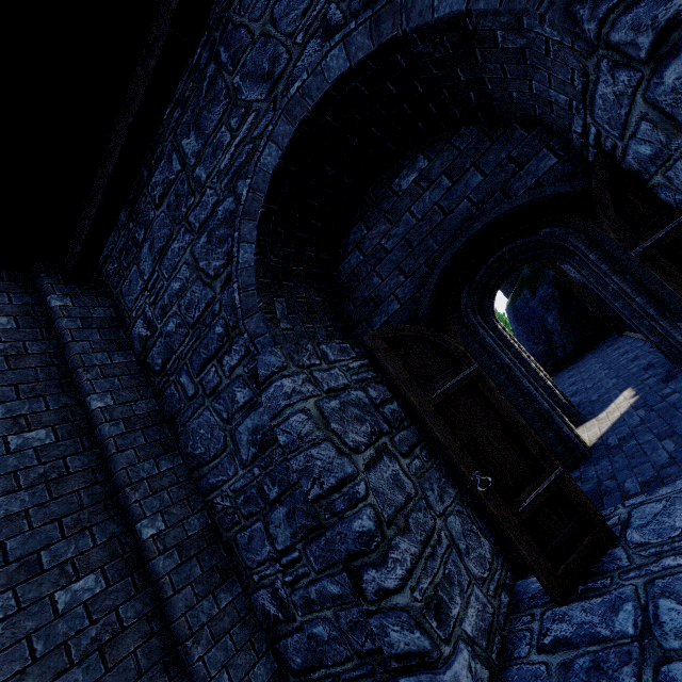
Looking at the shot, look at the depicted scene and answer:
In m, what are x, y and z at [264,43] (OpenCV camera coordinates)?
(-0.67, -2.63, 3.01)

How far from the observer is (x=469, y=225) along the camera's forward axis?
339cm

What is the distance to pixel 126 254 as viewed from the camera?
4484 mm

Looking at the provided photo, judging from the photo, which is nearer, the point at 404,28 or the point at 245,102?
the point at 404,28

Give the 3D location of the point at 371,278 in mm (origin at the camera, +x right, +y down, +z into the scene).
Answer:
(357, -733, 4012)

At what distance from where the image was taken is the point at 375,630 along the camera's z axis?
2471 mm

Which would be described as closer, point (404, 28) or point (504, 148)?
point (404, 28)

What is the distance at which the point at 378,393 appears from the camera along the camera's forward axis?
378cm

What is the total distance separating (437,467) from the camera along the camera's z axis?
3.60m

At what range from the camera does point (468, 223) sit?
11.1 ft

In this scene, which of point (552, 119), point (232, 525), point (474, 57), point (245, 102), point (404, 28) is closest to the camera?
point (404, 28)

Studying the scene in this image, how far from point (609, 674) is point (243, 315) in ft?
11.5

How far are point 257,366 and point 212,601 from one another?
2372 mm

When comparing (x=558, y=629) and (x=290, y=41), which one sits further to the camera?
(x=290, y=41)

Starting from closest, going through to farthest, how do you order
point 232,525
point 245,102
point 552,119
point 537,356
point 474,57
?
point 474,57 → point 552,119 → point 245,102 → point 232,525 → point 537,356

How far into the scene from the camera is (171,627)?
312 centimetres

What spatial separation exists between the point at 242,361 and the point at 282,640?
108 inches

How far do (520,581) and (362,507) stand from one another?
6.38ft

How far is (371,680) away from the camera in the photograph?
2.79 metres

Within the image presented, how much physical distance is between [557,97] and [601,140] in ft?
1.43

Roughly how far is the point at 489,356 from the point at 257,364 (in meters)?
3.74

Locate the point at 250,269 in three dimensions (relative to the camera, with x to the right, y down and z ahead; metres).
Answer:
(-0.83, -0.67, 3.15)

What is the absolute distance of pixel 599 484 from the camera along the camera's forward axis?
3.92 meters
